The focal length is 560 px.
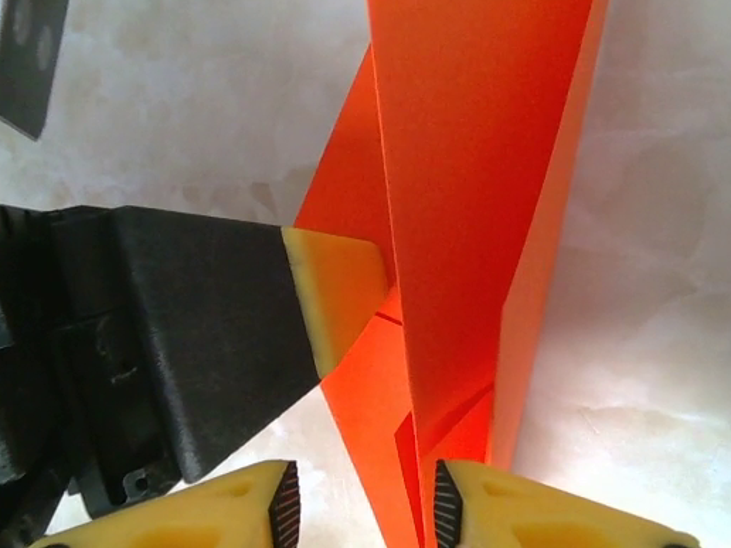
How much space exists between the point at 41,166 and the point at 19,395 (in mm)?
220

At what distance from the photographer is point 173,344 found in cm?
11.1

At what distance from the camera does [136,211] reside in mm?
108

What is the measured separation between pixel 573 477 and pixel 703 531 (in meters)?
0.029

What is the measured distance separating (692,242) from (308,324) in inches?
3.41

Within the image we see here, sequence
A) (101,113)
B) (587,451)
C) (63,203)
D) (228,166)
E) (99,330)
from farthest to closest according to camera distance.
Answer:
(63,203) → (101,113) → (228,166) → (587,451) → (99,330)

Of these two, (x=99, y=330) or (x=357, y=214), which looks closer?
(x=99, y=330)

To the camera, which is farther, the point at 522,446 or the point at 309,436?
the point at 309,436

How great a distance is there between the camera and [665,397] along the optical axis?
0.413 ft

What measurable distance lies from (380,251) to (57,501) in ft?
0.306

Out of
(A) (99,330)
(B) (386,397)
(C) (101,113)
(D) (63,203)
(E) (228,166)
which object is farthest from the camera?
(D) (63,203)

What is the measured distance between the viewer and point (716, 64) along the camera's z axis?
118mm

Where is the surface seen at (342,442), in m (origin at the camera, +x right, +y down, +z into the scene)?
(-0.007, 0.054, 0.177)

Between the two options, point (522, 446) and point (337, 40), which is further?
point (337, 40)

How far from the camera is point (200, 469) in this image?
0.375 feet

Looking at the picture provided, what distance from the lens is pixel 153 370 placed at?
113mm

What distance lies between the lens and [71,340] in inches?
4.33

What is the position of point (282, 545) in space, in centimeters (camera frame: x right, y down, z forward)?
(-1.2, 4.0, 8.1)

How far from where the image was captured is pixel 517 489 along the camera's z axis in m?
0.077

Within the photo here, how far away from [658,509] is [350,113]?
0.133 meters

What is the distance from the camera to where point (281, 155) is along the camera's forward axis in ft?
0.611

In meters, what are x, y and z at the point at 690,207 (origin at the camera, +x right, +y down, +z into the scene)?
(0.071, -0.015, 0.122)

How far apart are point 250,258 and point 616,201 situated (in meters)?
0.085
